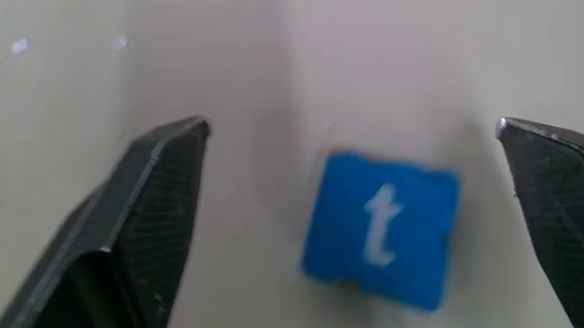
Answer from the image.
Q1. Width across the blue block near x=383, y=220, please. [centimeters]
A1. 3.0 cm wide.

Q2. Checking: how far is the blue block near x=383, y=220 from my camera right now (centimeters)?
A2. Around 9.3 cm.

